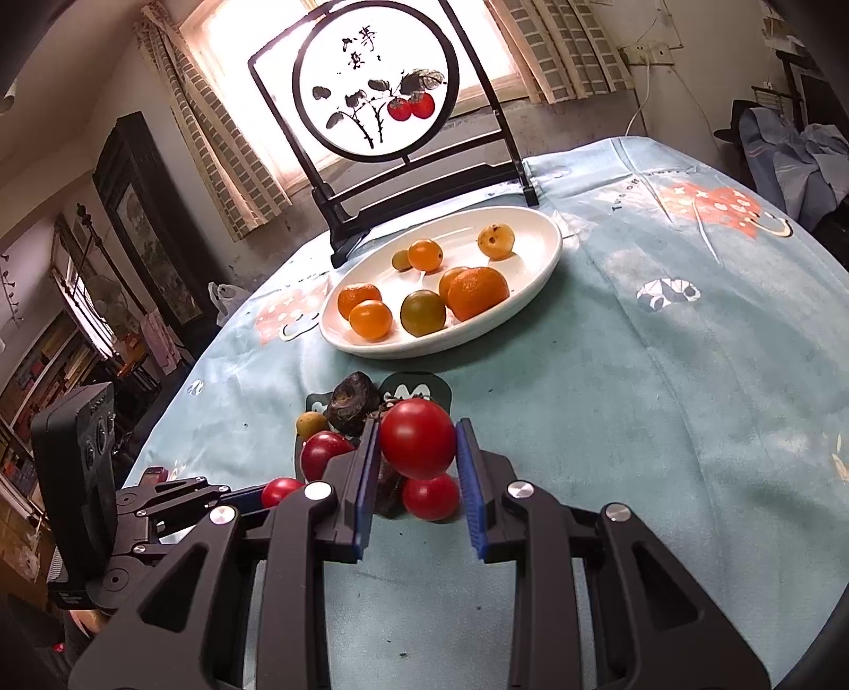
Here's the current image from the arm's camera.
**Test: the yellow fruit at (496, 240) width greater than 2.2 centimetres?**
Yep.

